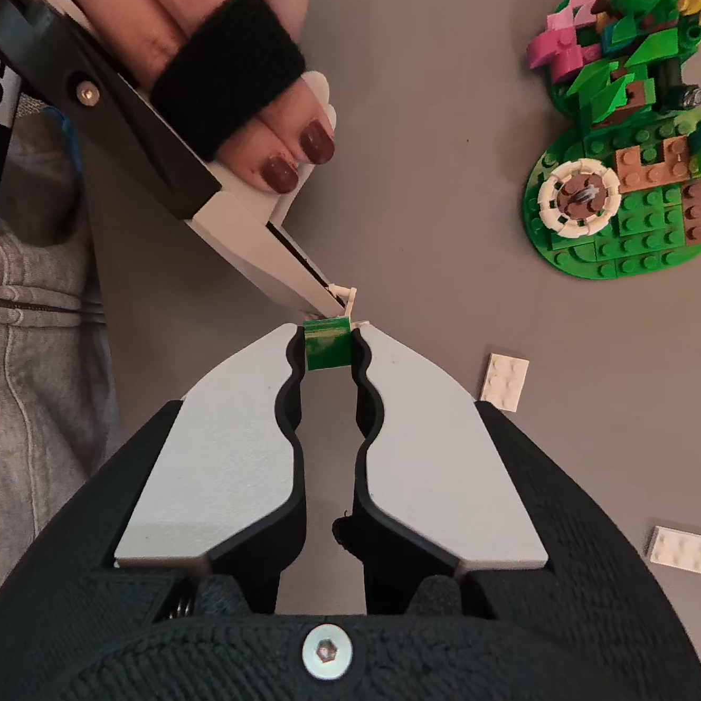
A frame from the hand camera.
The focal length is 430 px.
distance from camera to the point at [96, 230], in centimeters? 21.3 cm.
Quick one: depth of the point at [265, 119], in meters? 0.122 m.
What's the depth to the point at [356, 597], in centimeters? 22.1 cm.
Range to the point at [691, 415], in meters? 0.189 m.
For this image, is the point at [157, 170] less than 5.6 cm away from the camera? Nope.
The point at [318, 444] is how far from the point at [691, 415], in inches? 6.5 in.
